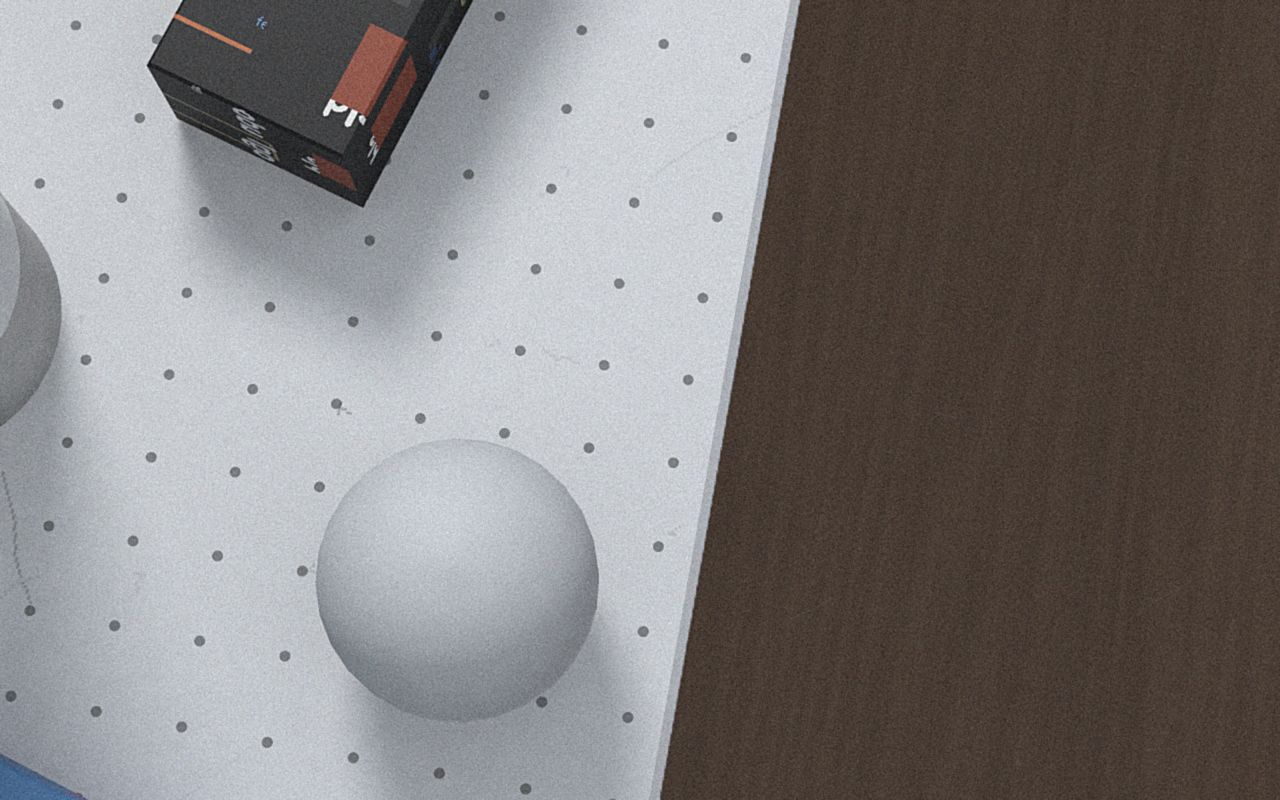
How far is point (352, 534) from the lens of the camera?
1.756 feet

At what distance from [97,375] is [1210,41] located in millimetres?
1058

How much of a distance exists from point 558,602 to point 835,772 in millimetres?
945

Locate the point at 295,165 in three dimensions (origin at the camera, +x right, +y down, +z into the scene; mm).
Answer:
(-74, -50, 589)

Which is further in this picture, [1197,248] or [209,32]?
[1197,248]

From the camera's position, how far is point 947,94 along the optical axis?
1531 millimetres

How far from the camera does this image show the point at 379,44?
0.565m

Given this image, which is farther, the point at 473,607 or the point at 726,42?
the point at 726,42

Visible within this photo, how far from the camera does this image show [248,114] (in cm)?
56.3

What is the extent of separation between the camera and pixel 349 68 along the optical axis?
1.850 feet

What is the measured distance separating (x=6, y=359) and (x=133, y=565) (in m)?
0.053

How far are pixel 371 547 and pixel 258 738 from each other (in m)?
0.068

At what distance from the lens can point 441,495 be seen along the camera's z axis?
1.743 feet

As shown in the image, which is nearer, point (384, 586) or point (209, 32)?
point (384, 586)

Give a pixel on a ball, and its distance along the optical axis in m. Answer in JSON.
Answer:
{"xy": [457, 580], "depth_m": 0.525}

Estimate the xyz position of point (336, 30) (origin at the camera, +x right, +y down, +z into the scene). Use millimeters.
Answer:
(-62, -76, 566)

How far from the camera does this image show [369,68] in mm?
564

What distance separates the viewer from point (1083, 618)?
147.3 centimetres
